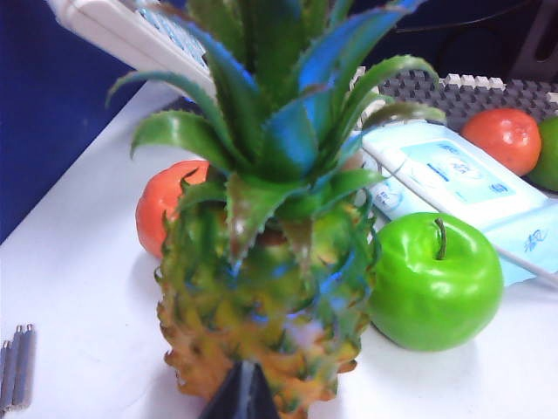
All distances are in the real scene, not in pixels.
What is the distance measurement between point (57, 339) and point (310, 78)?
225 millimetres

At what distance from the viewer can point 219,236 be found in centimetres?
14.0

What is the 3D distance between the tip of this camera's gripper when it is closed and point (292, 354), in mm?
62

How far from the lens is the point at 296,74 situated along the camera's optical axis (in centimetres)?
10.9

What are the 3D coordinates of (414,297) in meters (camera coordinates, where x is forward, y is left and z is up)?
(0.214, -0.069, -0.047)

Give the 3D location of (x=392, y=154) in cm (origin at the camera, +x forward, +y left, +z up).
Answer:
(35.7, -9.6, 5.0)

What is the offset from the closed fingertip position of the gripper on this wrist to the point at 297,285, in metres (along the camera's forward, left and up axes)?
(0.045, -0.013, 0.011)

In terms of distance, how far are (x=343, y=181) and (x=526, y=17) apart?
506 mm

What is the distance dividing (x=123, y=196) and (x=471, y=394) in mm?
302

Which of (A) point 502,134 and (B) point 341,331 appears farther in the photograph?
(A) point 502,134

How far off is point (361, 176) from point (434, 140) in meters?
0.268

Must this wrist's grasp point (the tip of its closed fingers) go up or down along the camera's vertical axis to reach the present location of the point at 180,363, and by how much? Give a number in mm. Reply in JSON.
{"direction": "down", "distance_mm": 31}

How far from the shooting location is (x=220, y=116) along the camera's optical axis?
0.416 feet

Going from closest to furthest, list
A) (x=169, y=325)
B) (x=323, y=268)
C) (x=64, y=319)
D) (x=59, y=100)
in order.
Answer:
(x=323, y=268) < (x=169, y=325) < (x=64, y=319) < (x=59, y=100)

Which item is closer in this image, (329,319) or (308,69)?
(308,69)

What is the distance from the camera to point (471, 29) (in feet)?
1.693

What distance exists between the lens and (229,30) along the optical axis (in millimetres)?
115

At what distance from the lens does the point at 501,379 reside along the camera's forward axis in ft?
0.793

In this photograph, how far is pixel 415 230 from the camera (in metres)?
0.236

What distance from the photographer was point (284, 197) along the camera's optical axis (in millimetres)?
126

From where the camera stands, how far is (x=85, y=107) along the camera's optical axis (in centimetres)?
39.5

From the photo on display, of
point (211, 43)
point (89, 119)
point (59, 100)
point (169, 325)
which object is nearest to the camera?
point (211, 43)

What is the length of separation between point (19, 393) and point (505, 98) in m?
0.554

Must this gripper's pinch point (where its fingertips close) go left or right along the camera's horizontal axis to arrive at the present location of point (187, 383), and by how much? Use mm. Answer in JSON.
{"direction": "left", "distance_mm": 38}

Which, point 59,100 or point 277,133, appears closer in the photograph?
point 277,133

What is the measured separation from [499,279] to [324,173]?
14.0 cm

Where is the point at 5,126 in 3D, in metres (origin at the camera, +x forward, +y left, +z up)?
(0.286, 0.203, 0.061)
